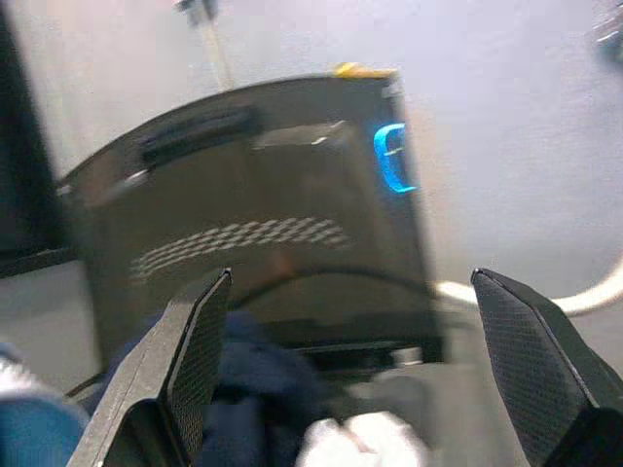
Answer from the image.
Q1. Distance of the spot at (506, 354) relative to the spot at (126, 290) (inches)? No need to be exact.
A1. around 19 in

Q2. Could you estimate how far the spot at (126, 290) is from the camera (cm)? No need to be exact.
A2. around 50 cm

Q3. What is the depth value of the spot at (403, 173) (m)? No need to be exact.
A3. around 0.38 m

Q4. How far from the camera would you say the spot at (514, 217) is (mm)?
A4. around 530 mm

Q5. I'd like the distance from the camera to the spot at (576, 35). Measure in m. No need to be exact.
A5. around 0.48 m

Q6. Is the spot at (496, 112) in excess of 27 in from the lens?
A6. no

